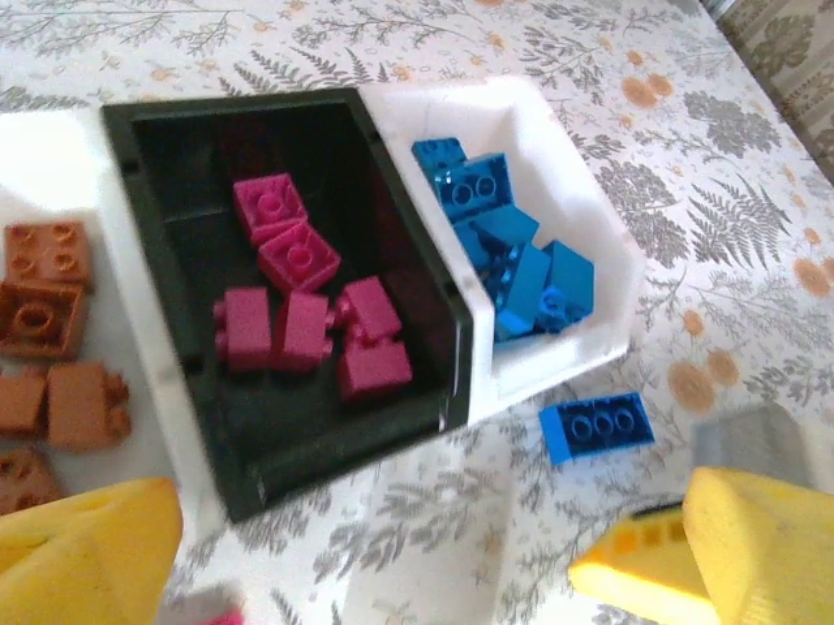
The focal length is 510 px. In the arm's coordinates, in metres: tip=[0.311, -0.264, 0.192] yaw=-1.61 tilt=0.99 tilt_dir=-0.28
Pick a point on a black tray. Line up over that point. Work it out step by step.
Black tray: pixel (183, 156)
Where the gripper would land: (303, 552)
Error right in the picture ≈ -0.083 m
Error up in the picture ≈ 0.169 m
Picture right, in the arm's axes = (cos(yaw), sin(yaw)) = (cos(-1.61), sin(-1.61)) = (-0.039, -0.999)
Picture up, in the arm's axes = (-sin(yaw), cos(yaw)) = (0.999, -0.039)
Move = error right × picture right + error up × picture up = -0.083 × (-0.039, -0.999) + 0.169 × (0.999, -0.039) = (0.172, 0.076) m
New position = tip + move = (0.311, -0.264) + (0.172, 0.076) = (0.483, -0.188) m
Length of the move = √(0.172² + 0.076²) = 0.188 m
Lined up already (within 0.02 m)? 0.188 ≥ 0.02, so no
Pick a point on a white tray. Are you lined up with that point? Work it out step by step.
White tray: pixel (59, 143)
Where the gripper would land: (303, 552)
Error right in the picture ≈ -0.126 m
Error up in the picture ≈ 0.147 m
Picture right, in the arm's axes = (cos(yaw), sin(yaw)) = (cos(-1.61), sin(-1.61)) = (-0.039, -0.999)
Picture up, in the arm's axes = (-sin(yaw), cos(yaw)) = (0.999, -0.039)
Move = error right × picture right + error up × picture up = -0.126 × (-0.039, -0.999) + 0.147 × (0.999, -0.039) = (0.152, 0.120) m
New position = tip + move = (0.311, -0.264) + (0.152, 0.120) = (0.463, -0.144) m
Length of the move = √(0.152² + 0.120²) = 0.194 m
Lined up (within 0.02 m)? 0.194 ≥ 0.02, so no
